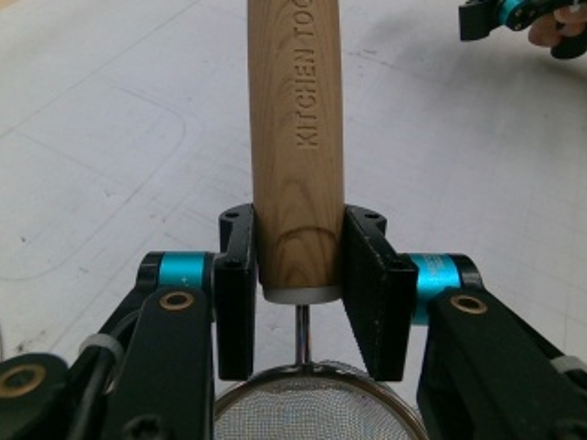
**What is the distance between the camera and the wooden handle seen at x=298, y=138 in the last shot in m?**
0.082

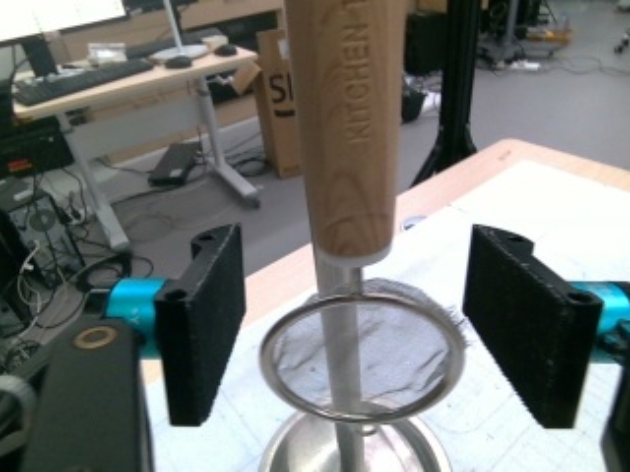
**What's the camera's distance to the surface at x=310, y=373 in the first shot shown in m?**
0.091

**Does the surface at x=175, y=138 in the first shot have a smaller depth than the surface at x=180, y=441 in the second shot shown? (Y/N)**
Y.

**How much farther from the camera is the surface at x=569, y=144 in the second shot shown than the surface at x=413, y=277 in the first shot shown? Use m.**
2.122

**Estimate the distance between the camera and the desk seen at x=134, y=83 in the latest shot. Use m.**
1.386

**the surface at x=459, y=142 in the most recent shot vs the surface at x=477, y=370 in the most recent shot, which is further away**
surface at x=459, y=142 in the most recent shot

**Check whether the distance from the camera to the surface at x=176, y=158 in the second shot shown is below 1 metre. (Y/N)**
N.

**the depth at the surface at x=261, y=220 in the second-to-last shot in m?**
0.087

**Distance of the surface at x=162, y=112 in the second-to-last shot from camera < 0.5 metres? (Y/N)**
Y.

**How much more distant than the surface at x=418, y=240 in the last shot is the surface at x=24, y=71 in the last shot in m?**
0.950

